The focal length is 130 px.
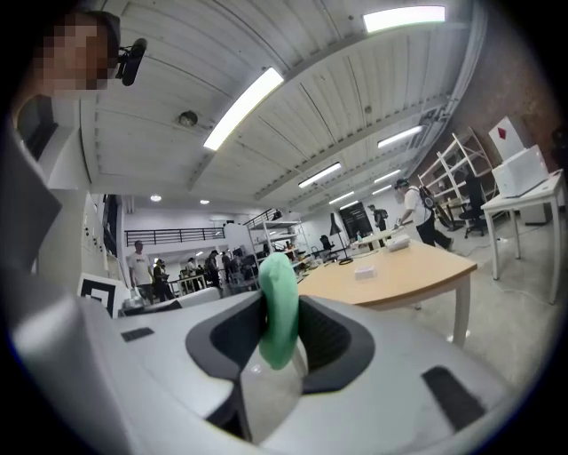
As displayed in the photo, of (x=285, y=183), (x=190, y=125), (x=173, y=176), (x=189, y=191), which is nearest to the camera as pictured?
(x=190, y=125)

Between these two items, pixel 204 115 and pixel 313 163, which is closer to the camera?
pixel 204 115

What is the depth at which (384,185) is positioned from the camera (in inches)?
177.54

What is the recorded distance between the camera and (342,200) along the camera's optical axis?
17.266 ft

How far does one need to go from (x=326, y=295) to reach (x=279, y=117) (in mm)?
2381

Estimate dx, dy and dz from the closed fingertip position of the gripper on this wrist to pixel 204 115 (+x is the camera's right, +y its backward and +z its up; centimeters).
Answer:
(-104.5, -122.2, 153.4)

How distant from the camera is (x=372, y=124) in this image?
7.232 feet

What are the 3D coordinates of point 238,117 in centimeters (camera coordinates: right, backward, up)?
(-50.8, -123.1, 122.4)

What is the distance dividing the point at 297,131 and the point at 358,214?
14.205ft

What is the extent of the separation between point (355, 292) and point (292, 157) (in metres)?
3.018

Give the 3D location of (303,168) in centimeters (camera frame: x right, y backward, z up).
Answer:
(52.6, -320.6, 144.9)

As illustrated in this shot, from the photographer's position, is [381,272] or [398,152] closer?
[381,272]

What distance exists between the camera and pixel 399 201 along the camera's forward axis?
4.350 meters

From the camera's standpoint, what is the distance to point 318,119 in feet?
6.430

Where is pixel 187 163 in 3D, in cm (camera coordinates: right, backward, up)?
(-176.2, -203.2, 114.0)

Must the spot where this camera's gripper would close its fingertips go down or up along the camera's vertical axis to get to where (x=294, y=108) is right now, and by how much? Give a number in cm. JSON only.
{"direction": "up", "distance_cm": 184.6}

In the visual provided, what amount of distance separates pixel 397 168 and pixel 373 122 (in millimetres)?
3321

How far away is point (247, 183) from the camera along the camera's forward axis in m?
3.415

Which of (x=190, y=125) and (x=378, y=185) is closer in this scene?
(x=190, y=125)

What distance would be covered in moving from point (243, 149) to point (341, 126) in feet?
6.550

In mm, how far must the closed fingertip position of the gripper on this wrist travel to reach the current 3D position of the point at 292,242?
4495

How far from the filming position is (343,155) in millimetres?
3268

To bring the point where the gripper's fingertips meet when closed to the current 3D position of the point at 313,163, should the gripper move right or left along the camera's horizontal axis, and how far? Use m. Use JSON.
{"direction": "right", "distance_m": 0.754}

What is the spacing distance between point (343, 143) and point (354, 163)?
1554mm

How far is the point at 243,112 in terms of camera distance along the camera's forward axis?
1.186 metres

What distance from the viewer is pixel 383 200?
4.700m

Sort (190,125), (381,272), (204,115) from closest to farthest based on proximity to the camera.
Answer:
(381,272) < (190,125) < (204,115)
